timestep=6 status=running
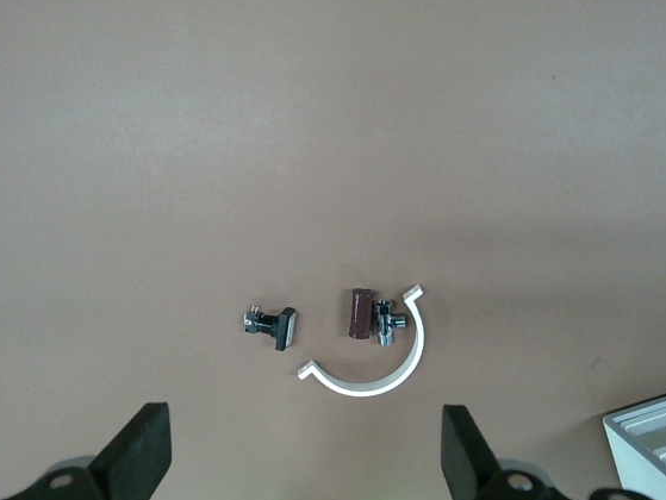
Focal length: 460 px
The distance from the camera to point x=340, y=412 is 0.638 m.
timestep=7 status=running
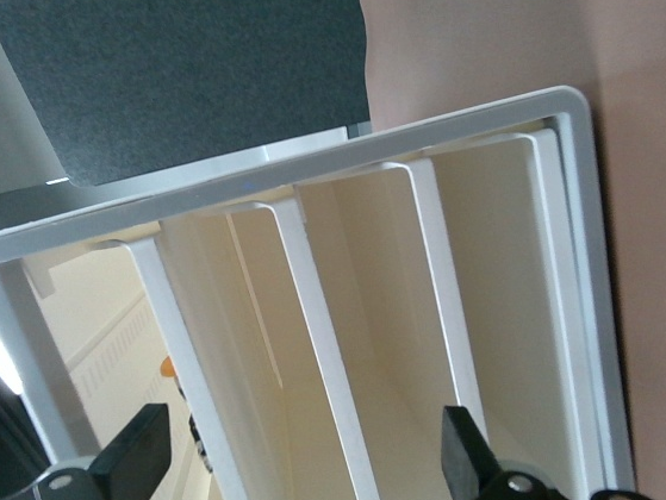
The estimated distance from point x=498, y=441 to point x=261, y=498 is 0.202 m.
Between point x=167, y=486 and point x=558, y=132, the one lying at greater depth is point x=167, y=486.
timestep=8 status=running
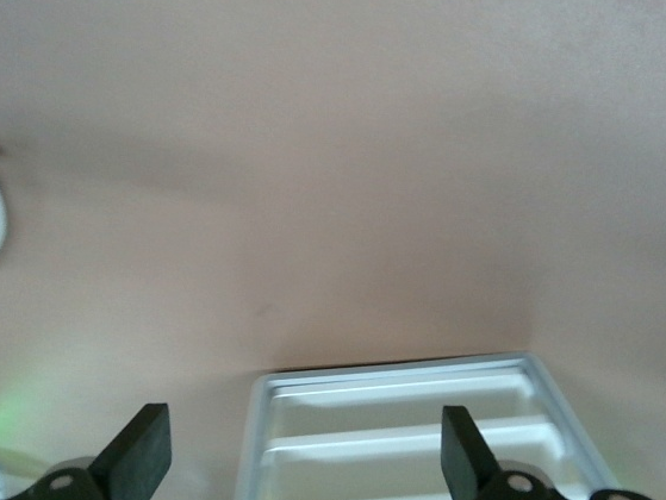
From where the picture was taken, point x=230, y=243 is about 0.413 m away.
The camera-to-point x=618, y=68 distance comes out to 0.344 m.
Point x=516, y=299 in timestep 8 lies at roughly 0.444 m from the camera.
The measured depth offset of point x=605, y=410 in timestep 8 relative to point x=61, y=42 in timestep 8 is 0.183 m.
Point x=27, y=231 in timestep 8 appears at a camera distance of 0.406 m.
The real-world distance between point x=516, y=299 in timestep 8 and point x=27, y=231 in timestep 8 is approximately 0.453 m.
